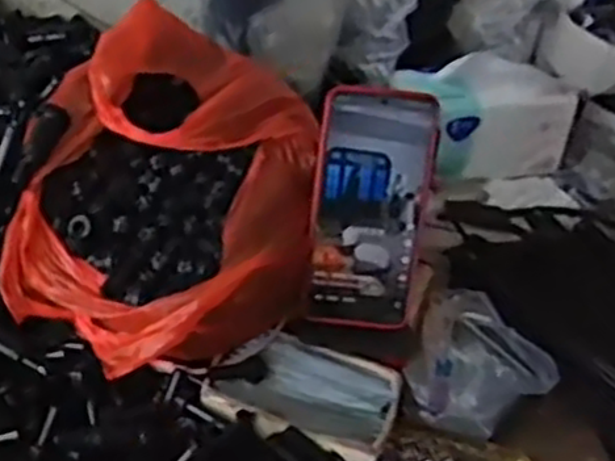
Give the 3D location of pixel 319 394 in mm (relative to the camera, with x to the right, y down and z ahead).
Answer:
(5, 120, 634)

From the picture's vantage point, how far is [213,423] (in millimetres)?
578

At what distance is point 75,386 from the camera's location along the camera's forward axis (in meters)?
0.567

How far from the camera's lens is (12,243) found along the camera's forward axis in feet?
1.915

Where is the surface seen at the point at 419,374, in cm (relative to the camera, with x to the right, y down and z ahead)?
(7.7, 11.0, 66.8)

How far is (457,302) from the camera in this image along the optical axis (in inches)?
28.23

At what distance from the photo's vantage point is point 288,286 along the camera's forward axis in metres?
0.642

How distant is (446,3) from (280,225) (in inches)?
14.72

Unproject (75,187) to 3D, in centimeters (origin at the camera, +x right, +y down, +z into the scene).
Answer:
(-17.1, -3.2, 61.6)

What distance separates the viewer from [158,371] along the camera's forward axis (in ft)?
1.963

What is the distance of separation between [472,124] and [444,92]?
0.038 m

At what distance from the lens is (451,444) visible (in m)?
0.648

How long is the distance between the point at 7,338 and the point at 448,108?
46.2 centimetres

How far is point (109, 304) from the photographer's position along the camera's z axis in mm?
573

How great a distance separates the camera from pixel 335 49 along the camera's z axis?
2.909 feet
